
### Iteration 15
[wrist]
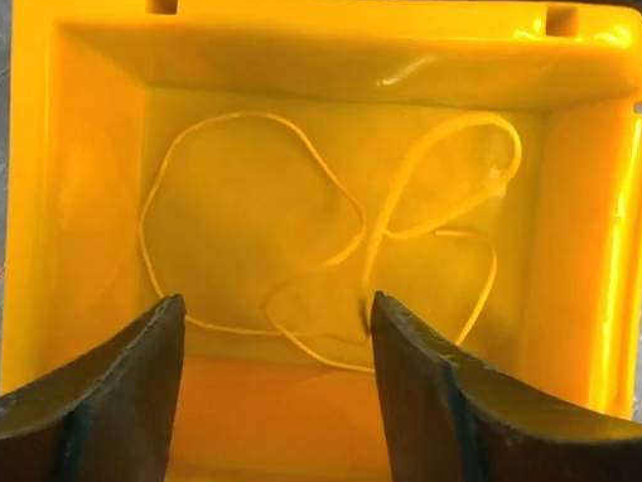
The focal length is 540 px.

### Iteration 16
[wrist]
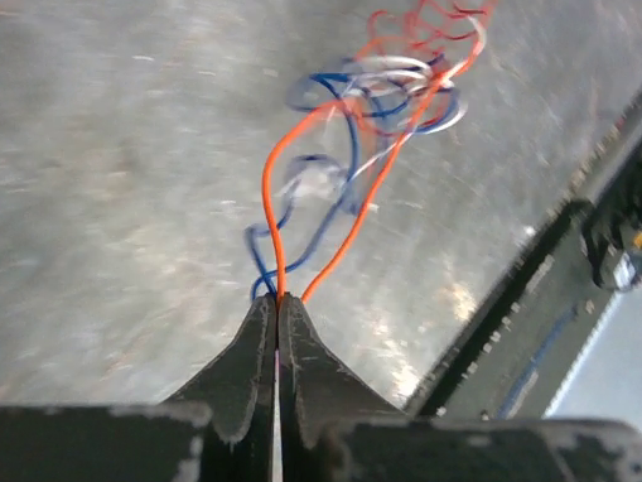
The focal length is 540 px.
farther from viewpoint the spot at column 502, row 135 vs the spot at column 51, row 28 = the spot at column 502, row 135
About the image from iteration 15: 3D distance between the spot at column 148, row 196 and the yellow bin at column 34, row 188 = 0.070 meters
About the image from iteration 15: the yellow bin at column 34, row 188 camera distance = 0.122 meters
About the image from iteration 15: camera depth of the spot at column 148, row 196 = 0.192 meters
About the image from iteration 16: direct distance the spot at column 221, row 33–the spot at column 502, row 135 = 0.232 meters
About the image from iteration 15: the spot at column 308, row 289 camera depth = 0.201 meters
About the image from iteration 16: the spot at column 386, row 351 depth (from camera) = 0.331 meters
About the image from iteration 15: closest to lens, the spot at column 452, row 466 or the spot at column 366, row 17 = the spot at column 452, row 466
